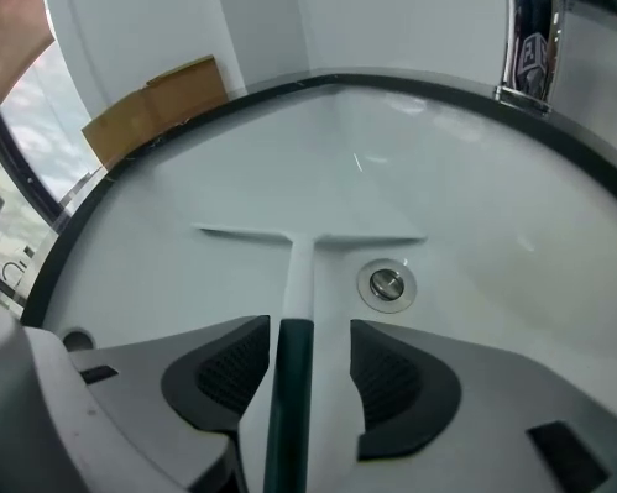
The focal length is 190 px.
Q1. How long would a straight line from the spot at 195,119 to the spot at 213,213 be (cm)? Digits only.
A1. 12.1

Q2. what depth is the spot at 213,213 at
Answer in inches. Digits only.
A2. 9.0

